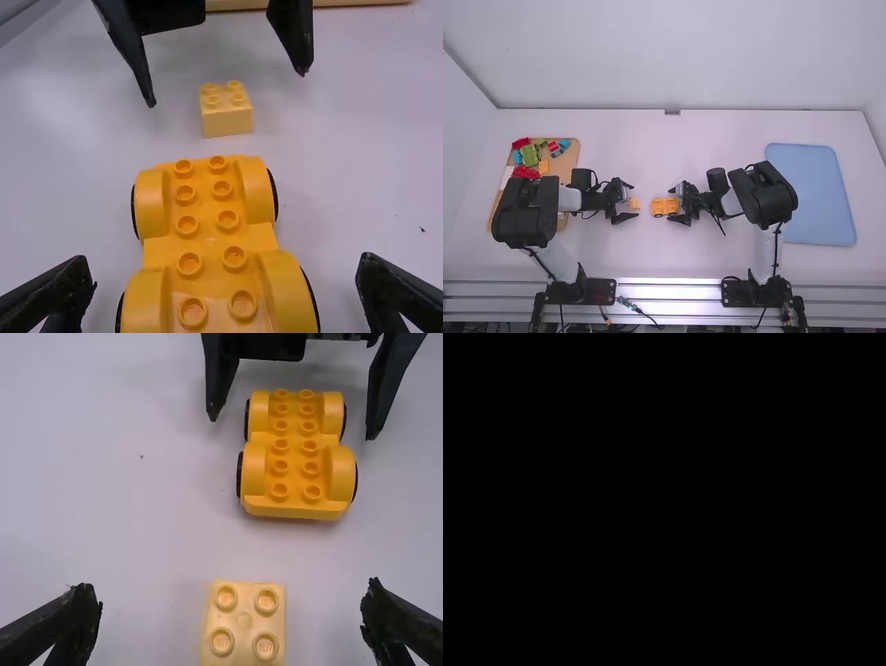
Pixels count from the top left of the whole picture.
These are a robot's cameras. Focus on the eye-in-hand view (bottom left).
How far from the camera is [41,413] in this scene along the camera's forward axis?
22.7 centimetres

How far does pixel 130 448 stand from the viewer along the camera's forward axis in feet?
0.636

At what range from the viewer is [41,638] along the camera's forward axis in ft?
0.225

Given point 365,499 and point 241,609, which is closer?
point 241,609

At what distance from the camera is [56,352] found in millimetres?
287

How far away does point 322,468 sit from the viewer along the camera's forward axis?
0.143 m

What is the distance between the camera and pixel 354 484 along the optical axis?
0.128 metres

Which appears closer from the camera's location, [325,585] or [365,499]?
[325,585]

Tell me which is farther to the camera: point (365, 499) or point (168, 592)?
point (365, 499)

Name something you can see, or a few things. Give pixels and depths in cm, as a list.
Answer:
- paler four-stud block (244, 628): 10.1 cm

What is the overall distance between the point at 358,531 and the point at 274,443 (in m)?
0.066

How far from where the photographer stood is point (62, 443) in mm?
204

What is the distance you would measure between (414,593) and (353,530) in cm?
3.9

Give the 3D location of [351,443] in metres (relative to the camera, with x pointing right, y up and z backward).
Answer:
(0.088, 0.038, -0.181)

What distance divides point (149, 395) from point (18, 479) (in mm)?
115

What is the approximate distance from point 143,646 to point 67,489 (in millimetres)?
113

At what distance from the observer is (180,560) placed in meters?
0.143

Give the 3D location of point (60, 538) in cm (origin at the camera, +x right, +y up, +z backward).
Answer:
(-9.2, -2.3, -15.6)
